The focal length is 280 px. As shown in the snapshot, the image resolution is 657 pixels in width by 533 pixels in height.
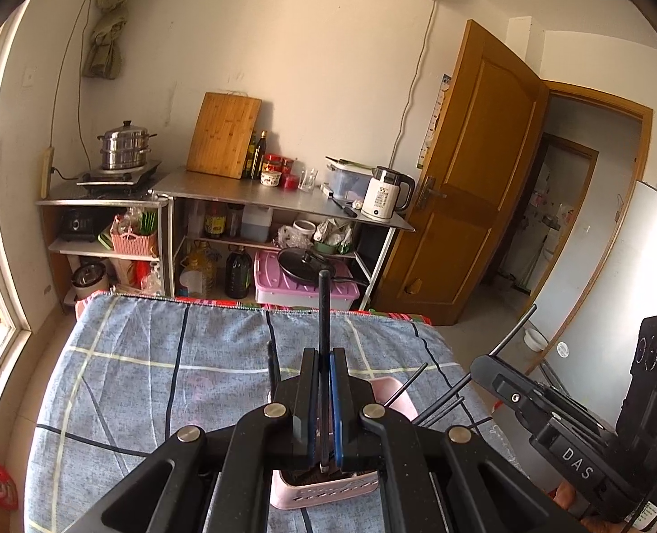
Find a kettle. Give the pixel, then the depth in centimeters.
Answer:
[386,194], 119.2 centimeters

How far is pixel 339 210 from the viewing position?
1249mm

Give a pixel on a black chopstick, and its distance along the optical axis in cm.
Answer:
[323,311], 12.4 cm

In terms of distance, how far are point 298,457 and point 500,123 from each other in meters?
1.73

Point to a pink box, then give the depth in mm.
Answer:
(302,288), 1331 mm

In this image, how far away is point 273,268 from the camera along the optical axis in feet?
4.64

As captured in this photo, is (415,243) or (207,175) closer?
(207,175)

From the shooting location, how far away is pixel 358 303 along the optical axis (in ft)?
4.98

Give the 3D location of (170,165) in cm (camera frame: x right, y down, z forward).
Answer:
(-86.0, -56.7, 127.5)

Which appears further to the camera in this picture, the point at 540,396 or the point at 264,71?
the point at 264,71

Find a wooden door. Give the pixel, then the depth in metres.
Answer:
(477, 171), 1.327 metres

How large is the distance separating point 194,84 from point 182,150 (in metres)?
0.38

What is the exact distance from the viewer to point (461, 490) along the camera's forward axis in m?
0.04

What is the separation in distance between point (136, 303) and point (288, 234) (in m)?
1.11

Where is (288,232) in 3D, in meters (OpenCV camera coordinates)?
(-0.220, -0.188, 1.510)

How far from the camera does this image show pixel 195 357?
0.39m

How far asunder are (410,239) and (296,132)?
0.85 metres

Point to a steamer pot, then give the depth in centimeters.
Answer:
(123, 146), 89.1 centimeters

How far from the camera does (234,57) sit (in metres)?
1.08

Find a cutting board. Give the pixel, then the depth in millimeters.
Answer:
(225, 135), 1236 millimeters

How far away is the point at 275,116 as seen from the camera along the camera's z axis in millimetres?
1308

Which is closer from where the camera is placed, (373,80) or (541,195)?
(373,80)

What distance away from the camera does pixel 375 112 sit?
4.602ft
